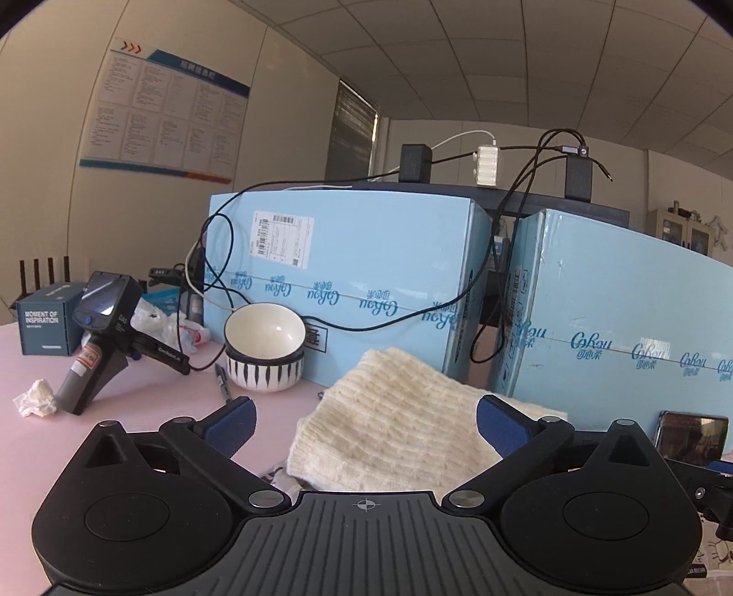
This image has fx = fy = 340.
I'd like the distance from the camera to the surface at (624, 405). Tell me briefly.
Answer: 12.6 in, roughly.
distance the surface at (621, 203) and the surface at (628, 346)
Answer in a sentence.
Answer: It comes to 153.6 in.
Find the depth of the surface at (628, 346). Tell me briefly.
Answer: Around 12.3 in.
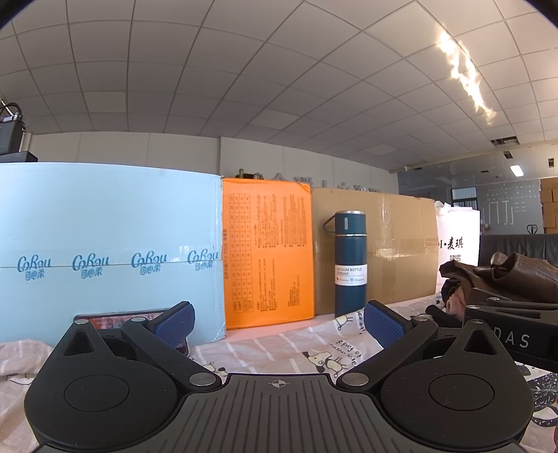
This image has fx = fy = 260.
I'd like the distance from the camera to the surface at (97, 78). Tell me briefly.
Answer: 72.4 in, roughly.
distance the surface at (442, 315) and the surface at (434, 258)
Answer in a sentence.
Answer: It comes to 14.8 in.
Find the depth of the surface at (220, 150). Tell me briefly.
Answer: Around 156.9 in.
